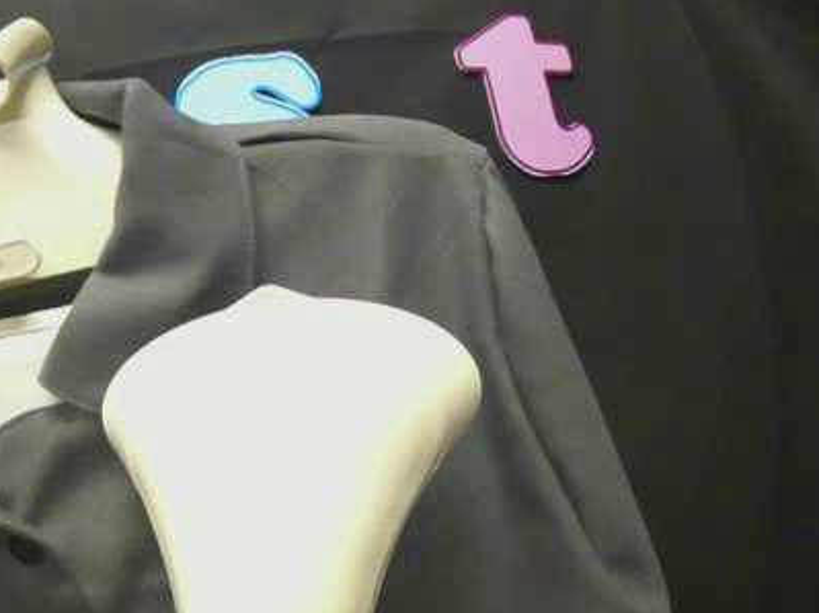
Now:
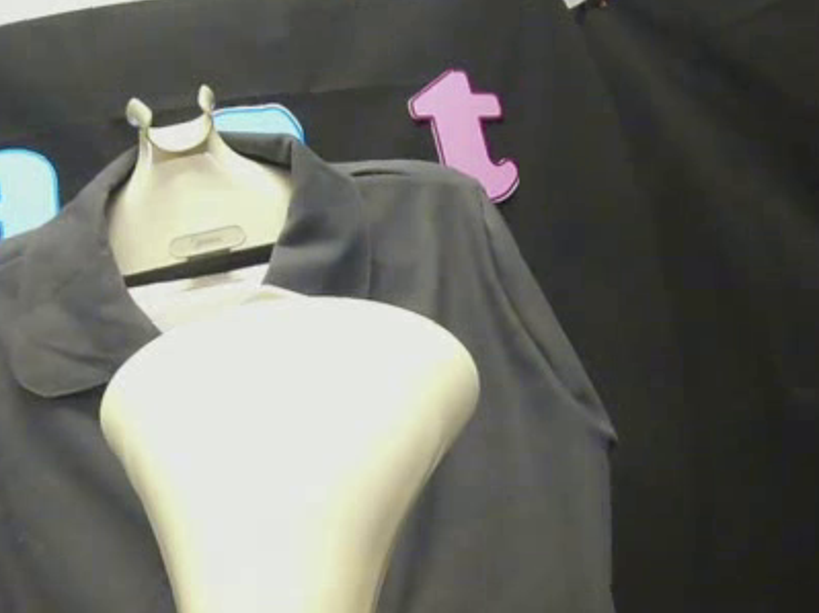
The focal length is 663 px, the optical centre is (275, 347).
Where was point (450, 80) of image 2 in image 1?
[508, 27]
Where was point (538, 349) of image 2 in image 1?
[556, 467]
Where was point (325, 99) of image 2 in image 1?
[351, 46]
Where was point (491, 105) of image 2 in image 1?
[559, 57]
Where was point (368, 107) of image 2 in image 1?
[405, 56]
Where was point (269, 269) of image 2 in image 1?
[73, 312]
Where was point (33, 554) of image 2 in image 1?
out of view
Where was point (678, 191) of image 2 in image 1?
[778, 171]
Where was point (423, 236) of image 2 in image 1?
[361, 247]
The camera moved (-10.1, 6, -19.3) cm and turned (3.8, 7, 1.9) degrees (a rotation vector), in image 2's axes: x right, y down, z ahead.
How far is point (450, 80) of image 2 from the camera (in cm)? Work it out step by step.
In image 1: (508, 27)
Lens distortion: too large to triangulate
Depth by eye ~ 116.2 cm
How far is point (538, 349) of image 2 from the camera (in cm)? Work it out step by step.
In image 1: (556, 467)
Lens distortion: too large to triangulate
Depth by eye ~ 42.1 cm
